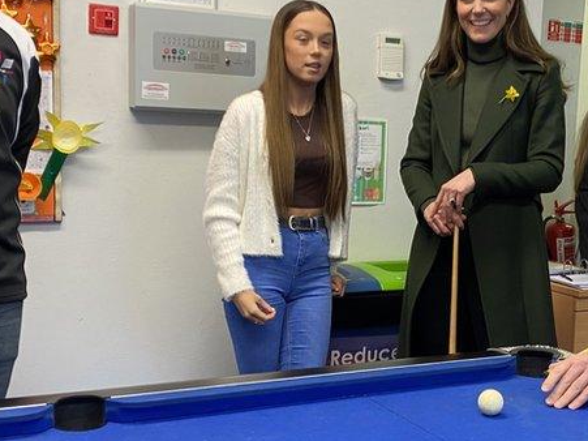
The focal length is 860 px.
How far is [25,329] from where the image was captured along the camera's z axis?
2.95 metres

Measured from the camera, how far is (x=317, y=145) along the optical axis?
2.43 metres

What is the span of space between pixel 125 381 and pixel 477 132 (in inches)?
60.5

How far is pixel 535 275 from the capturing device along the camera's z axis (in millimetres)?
2349

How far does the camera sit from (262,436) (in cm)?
145

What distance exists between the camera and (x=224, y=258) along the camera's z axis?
2.37 metres

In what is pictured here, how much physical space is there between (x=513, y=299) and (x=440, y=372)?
0.70 m

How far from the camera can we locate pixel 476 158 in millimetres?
2370

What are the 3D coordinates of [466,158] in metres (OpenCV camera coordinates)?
(0.49, -0.18, 2.39)

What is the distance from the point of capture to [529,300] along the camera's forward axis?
2345 mm

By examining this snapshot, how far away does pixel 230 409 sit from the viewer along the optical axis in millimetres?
1589

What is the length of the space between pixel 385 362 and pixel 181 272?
4.90 ft

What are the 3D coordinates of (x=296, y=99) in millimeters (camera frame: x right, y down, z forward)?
(10, -344, 2462)

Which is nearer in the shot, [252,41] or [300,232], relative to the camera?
[300,232]

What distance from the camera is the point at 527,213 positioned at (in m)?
2.37

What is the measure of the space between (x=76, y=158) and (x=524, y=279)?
1.53 meters

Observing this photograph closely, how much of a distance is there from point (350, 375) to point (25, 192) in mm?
1580

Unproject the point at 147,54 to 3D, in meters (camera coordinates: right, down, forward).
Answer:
(-0.48, -0.55, 2.93)

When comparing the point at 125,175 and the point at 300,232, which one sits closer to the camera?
the point at 300,232

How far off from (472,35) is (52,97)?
138cm

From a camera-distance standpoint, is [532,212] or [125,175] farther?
[125,175]
